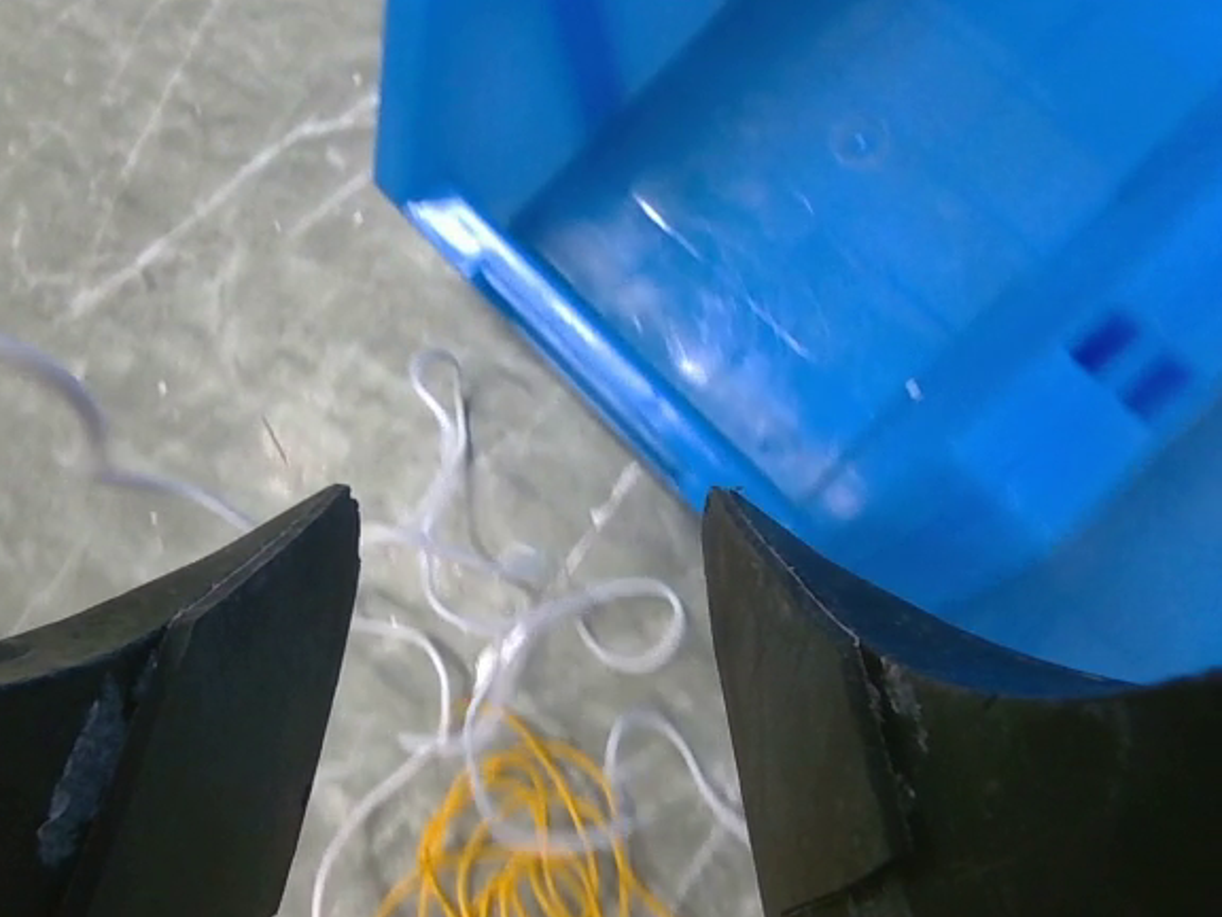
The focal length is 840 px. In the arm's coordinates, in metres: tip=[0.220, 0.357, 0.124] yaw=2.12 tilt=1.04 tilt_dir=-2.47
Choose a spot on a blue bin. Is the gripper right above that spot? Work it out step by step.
Blue bin: at (843, 185)
Where the gripper would land: (619, 520)
Error right in the picture ≈ 0.070 m
Error up in the picture ≈ 0.100 m
Picture right, in the arm's axes = (cos(yaw), sin(yaw)) = (cos(2.12), sin(2.12)) = (-0.522, 0.853)
Picture up, in the arm's axes = (-sin(yaw), cos(yaw)) = (-0.853, -0.522)
Move = error right × picture right + error up × picture up = 0.070 × (-0.522, 0.853) + 0.100 × (-0.853, -0.522) = (-0.122, 0.008) m
New position = tip + move = (0.220, 0.357) + (-0.122, 0.008) = (0.098, 0.365) m
Distance to move = √((-0.122)² + 0.008²) = 0.122 m
Lined up (within 0.02 m)? 0.122 ≥ 0.02, so no
